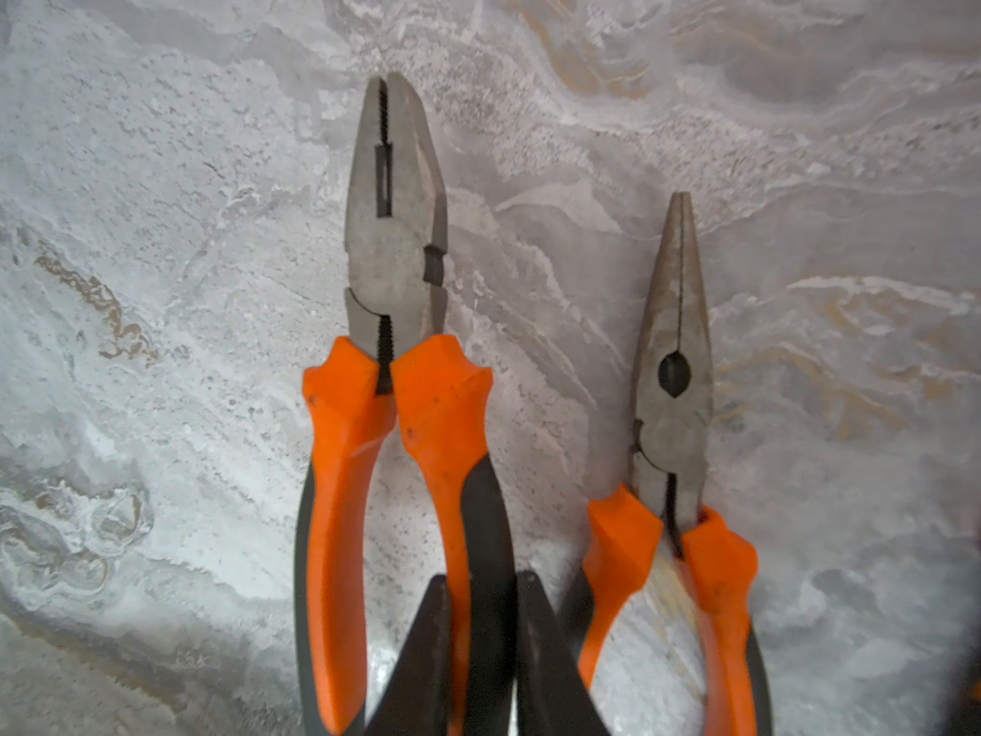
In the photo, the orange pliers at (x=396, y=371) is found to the left of the gripper.
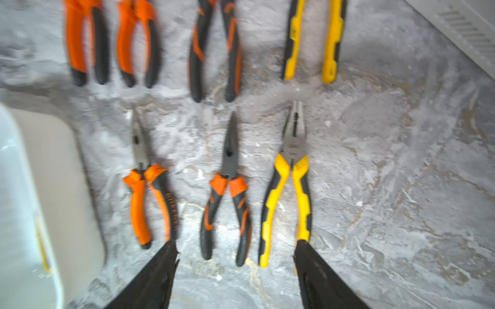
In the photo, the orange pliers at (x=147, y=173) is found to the left of the gripper.
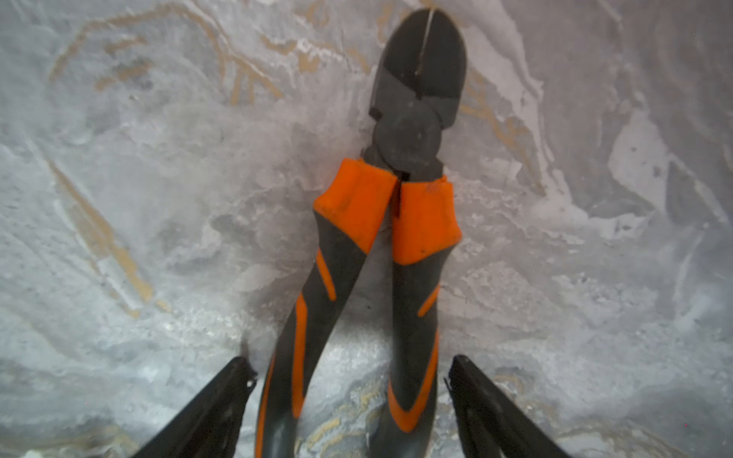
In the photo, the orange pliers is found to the right of the gripper.
